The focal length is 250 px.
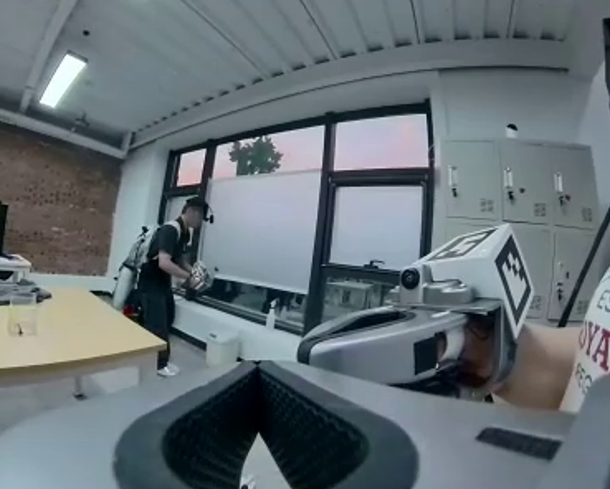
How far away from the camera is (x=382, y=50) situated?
1.883 m

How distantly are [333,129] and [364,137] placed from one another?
0.336 metres

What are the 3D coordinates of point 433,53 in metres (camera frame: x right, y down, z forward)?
(1.125, -1.548, 1.715)

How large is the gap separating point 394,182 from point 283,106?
1.349 m

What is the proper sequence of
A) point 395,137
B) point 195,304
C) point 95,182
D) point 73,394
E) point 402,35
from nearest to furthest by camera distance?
point 73,394, point 402,35, point 395,137, point 195,304, point 95,182

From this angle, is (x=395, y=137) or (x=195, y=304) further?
(x=195, y=304)

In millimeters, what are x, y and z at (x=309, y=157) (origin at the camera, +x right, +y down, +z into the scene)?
(68, -913, 2569)

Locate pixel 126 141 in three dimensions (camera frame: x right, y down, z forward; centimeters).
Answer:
(-300.2, -182.0, 341.3)

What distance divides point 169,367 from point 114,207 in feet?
10.771

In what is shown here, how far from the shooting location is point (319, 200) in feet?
7.841

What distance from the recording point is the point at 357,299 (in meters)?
2.234

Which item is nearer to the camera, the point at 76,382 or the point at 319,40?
the point at 76,382

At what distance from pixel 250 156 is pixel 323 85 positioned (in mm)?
1237

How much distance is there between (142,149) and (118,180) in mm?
824

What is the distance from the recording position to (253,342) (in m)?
2.331

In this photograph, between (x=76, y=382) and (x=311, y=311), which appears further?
(x=311, y=311)

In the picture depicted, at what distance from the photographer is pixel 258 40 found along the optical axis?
5.943 ft

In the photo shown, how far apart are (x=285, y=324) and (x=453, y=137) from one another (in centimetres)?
212.9

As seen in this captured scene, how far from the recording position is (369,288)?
2.200 m

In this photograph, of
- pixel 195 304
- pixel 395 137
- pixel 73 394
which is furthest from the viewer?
pixel 195 304

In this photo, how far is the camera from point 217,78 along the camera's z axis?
90.50 inches

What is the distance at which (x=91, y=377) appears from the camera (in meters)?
1.332

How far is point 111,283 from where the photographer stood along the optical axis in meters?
3.628
